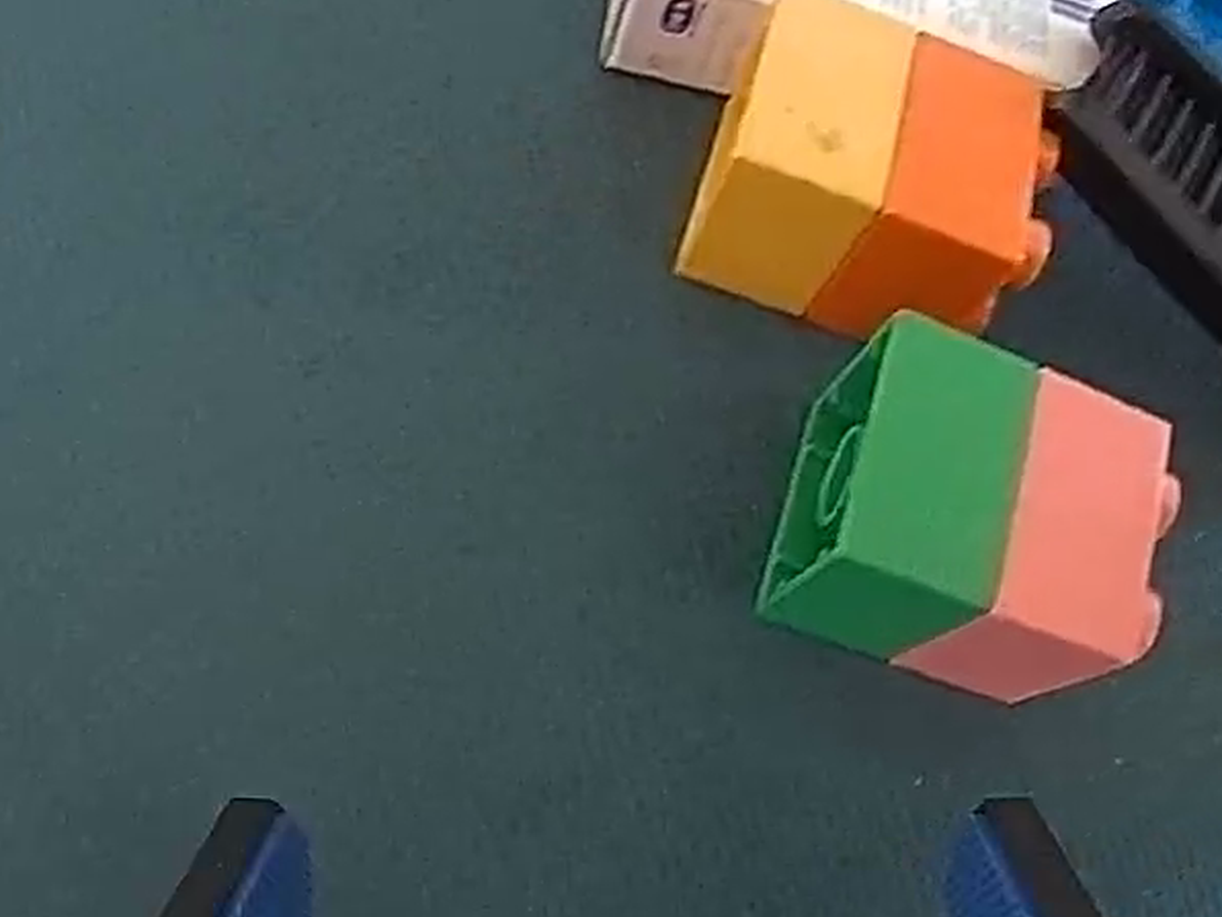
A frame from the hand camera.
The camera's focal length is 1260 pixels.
How wide is the yellow-orange block at (804, 144), so I know how far to open the claw?
A. 0.2 in B. 0.4 in C. 0.8 in D. 0.1 in
=> C. 0.8 in
